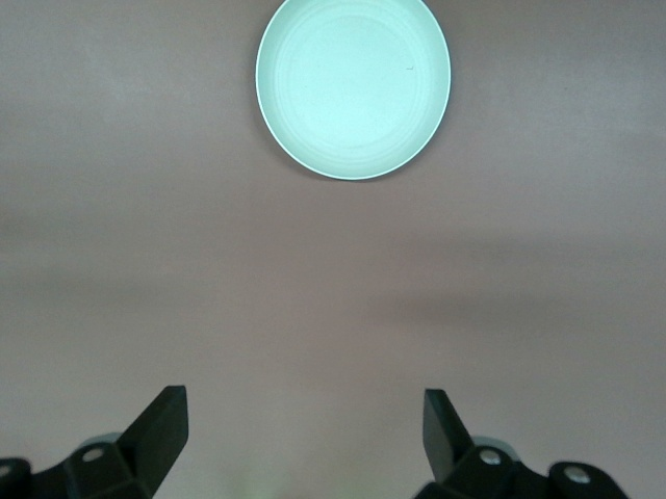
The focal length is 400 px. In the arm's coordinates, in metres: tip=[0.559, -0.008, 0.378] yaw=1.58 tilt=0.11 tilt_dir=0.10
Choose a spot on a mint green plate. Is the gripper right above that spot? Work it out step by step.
Mint green plate: at (355, 72)
Going straight down, the gripper lands at: (321, 232)
Offset right in the picture ≈ 0.044 m
Offset up in the picture ≈ 0.197 m
Picture right, in the arm's axes = (cos(yaw), sin(yaw)) = (cos(1.58), sin(1.58)) = (-0.009, 1.000)
Picture up, in the arm's axes = (-sin(yaw), cos(yaw)) = (-1.000, -0.009)
Move = offset right · picture right + offset up · picture up = 0.044 · (-0.009, 1.000) + 0.197 · (-1.000, -0.009) = (-0.197, 0.042) m
Goal = tip + move = (0.559, -0.008) + (-0.197, 0.042) = (0.362, 0.034) m
Distance to move = √((-0.197)² + 0.042²) = 0.201 m
Lined up (within 0.02 m)? 0.201 ≥ 0.02, so no
